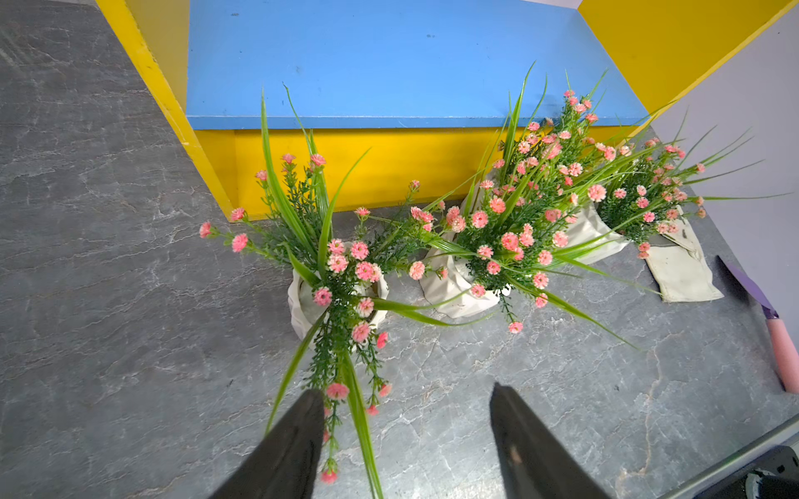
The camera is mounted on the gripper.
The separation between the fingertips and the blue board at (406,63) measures twenty-eight centimetres.
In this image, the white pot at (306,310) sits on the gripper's left.
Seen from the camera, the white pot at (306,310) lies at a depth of twenty-three centimetres.
